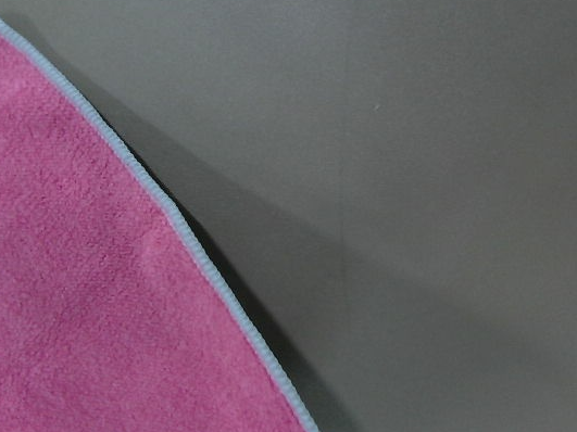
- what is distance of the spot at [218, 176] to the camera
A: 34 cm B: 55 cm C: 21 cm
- C: 21 cm
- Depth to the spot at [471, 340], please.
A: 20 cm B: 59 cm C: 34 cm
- A: 20 cm
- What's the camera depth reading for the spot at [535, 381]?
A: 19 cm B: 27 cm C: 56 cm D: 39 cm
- A: 19 cm
